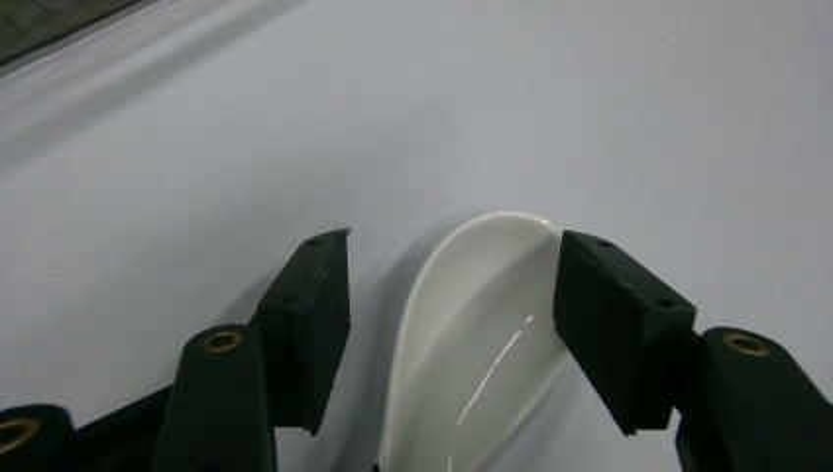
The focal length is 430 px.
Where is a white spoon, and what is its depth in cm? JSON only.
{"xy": [472, 345], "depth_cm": 9.9}
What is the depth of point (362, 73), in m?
0.149
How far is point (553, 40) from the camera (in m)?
0.172
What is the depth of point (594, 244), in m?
0.089
